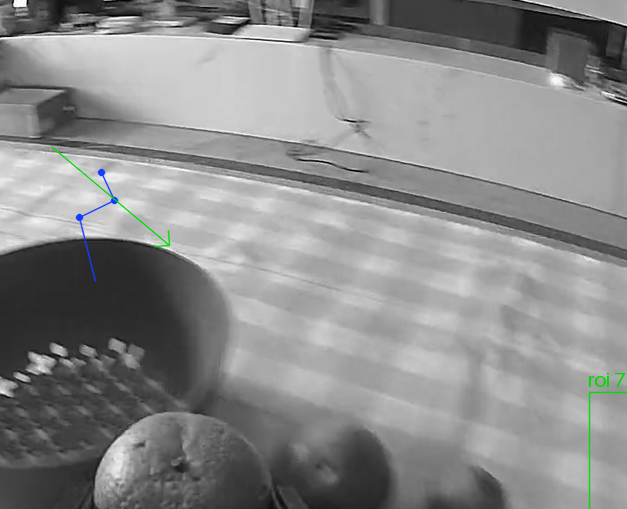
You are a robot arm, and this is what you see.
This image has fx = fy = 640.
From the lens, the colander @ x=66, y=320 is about 41 cm away.
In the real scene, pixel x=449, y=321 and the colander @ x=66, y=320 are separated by 28 cm, point to point.
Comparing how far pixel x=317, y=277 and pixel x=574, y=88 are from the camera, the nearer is pixel x=317, y=277.
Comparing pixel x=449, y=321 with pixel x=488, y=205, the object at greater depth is pixel x=488, y=205.
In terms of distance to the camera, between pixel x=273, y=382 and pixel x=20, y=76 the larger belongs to pixel x=20, y=76.
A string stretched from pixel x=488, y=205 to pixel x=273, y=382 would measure 133 cm.
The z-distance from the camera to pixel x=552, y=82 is 164 cm.
